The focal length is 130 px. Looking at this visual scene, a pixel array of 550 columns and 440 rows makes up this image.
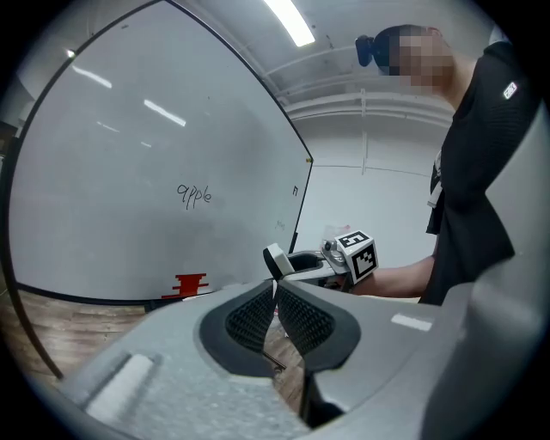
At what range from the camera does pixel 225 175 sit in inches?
16.37

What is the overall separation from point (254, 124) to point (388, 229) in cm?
160.5

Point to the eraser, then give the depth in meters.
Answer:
[272, 259], 0.220 meters

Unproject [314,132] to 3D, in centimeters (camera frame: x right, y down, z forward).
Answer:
(66.6, -146.1, 192.0)

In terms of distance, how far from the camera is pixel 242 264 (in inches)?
21.88

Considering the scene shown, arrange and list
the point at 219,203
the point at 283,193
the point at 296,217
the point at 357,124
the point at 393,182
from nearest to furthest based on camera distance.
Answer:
the point at 219,203
the point at 283,193
the point at 296,217
the point at 393,182
the point at 357,124

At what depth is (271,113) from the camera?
1.746 ft

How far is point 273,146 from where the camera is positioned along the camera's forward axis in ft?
1.933

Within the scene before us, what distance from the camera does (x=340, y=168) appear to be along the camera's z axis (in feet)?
5.251

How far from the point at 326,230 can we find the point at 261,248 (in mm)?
978

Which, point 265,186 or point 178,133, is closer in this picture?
point 178,133

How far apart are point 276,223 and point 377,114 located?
1.939m

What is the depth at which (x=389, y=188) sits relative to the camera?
1.243 m

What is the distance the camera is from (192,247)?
363mm

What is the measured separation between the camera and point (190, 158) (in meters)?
0.309

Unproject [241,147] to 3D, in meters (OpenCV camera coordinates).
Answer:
(-0.127, -0.268, 0.444)

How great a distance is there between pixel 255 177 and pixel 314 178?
1433mm

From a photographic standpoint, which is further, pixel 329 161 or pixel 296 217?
pixel 329 161
